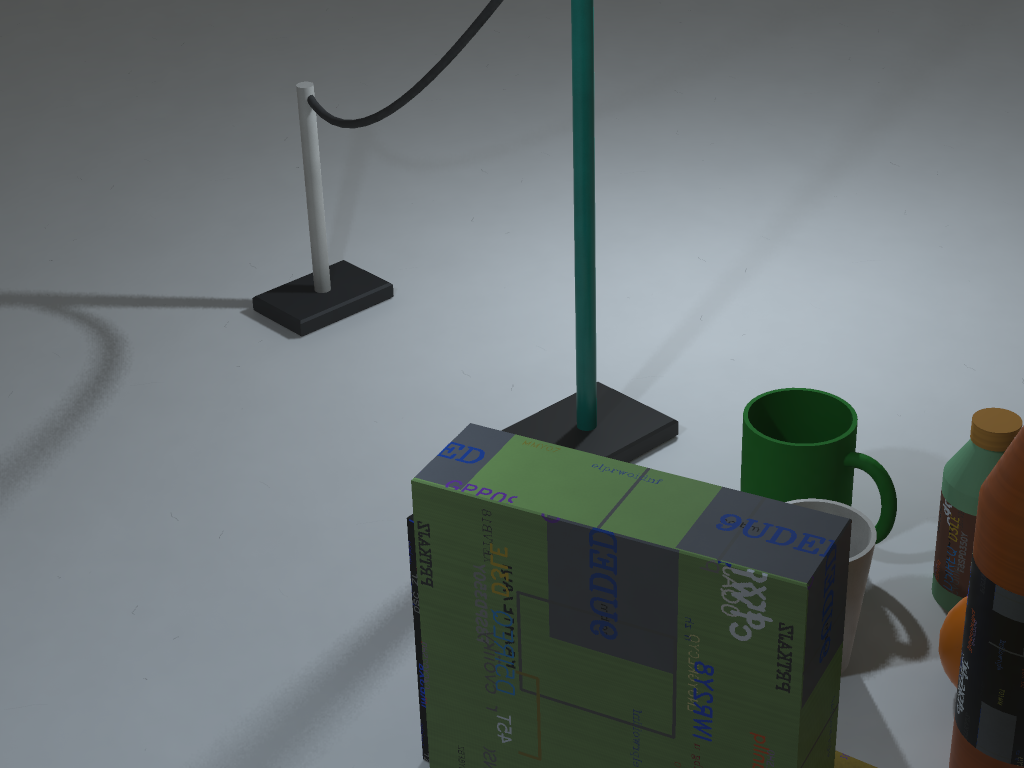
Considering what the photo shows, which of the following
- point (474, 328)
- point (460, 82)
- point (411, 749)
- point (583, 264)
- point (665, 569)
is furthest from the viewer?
point (460, 82)

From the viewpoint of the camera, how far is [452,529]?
867mm

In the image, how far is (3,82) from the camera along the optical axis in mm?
2081

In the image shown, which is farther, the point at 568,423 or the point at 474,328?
the point at 474,328

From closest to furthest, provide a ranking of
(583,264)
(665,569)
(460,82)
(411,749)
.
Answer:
(665,569)
(411,749)
(583,264)
(460,82)

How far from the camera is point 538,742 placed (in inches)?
35.61

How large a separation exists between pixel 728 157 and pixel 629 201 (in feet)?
0.452

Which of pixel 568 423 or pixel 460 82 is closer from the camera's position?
pixel 568 423

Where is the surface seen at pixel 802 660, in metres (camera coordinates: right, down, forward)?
(0.122, 0.116, 0.806)

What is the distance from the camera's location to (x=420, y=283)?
163.8cm

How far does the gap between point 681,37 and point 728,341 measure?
2.302 feet

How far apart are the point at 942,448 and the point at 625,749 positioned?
0.583 metres

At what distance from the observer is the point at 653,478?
85.9cm

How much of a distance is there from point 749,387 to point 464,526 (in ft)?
2.113

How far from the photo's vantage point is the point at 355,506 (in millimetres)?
1344

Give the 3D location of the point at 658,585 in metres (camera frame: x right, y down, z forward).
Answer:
(0.063, 0.086, 0.824)

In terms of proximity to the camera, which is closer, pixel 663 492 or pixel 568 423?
pixel 663 492

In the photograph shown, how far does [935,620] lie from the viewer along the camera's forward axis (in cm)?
121.3

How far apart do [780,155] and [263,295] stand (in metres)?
0.550

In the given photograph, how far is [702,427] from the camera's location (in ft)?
4.666

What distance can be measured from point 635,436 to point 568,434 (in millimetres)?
48

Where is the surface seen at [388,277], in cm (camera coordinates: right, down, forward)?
(-10.6, -9.1, 165.0)

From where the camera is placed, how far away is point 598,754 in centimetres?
88.9
